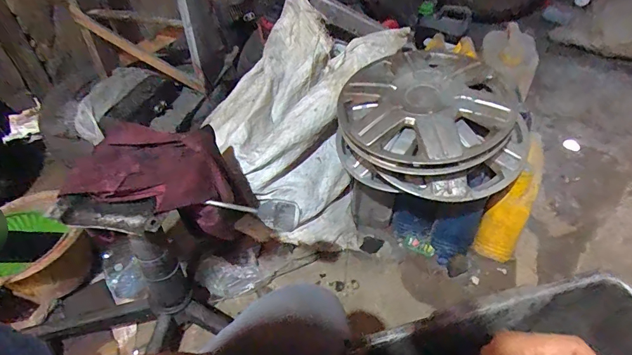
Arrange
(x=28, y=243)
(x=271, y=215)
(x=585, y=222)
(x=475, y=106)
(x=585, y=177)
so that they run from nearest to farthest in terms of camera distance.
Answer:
(x=271, y=215) < (x=475, y=106) < (x=28, y=243) < (x=585, y=222) < (x=585, y=177)

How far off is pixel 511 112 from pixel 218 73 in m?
0.79

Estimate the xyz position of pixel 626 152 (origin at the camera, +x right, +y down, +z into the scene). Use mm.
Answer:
(955, -77, 1170)

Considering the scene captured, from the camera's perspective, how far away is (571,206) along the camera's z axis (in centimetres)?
104.8

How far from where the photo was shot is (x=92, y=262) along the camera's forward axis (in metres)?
0.90

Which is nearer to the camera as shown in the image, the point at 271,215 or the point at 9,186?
the point at 271,215

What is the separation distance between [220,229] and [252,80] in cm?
36.7

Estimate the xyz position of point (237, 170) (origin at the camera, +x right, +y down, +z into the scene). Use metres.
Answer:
(-0.168, -0.016, 0.814)

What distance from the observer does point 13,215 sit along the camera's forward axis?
2.783 ft

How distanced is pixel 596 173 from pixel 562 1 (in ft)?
3.55

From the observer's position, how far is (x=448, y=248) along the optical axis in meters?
0.97

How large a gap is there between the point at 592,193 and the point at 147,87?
1.25 meters

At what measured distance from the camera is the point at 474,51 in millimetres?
1114

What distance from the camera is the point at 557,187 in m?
1.10

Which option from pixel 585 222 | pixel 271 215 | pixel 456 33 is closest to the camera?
pixel 271 215

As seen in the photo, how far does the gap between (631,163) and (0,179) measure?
191.2 centimetres

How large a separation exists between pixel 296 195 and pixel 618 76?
4.510ft

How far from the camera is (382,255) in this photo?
38.49 inches

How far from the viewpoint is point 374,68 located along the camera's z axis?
872 mm

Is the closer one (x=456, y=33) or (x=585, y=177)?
(x=585, y=177)

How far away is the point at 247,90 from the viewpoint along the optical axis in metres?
0.88

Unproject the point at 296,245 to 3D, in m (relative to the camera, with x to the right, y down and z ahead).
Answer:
(-0.049, 0.173, 0.968)
